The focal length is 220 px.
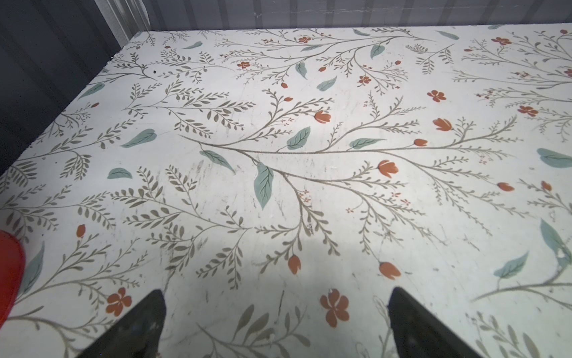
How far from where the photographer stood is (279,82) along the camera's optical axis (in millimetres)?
251

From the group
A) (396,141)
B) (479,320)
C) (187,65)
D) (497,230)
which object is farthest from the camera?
(187,65)

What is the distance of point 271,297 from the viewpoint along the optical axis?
0.133 metres

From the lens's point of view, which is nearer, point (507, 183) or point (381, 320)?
point (381, 320)

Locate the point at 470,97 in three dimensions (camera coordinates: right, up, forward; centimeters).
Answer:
(17.9, 7.5, 22.6)

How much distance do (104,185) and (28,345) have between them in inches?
3.96

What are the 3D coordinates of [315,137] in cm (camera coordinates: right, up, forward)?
(2.6, 3.5, 20.3)

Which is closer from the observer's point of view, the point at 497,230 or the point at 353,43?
the point at 497,230

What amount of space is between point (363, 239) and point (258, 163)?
9.5 cm

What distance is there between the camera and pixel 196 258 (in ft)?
0.479

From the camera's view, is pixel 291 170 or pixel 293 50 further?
pixel 293 50

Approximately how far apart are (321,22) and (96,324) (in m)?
0.426

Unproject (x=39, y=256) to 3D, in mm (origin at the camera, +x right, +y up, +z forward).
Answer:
(-170, -50, 148)

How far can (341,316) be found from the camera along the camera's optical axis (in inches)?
5.05

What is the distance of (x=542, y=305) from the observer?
0.130 metres

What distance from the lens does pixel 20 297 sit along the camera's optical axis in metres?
0.134

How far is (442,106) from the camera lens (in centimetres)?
22.1

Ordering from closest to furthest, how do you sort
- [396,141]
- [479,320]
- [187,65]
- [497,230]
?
[479,320]
[497,230]
[396,141]
[187,65]

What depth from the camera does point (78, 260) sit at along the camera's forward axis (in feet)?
0.480

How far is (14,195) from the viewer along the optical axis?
0.176m

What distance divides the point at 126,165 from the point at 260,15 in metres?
0.305

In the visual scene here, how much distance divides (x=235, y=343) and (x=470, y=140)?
22.6cm

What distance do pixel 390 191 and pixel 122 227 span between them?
19.7 centimetres
